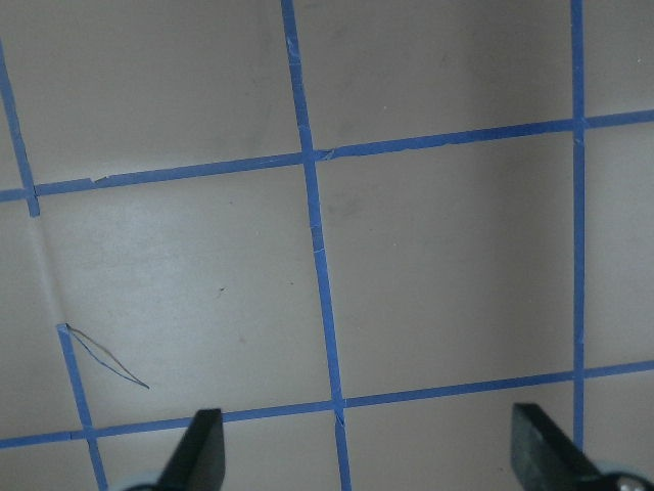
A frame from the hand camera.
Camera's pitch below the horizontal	78°
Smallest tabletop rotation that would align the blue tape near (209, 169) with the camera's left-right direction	7°
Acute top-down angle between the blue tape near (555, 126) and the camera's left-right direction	7°
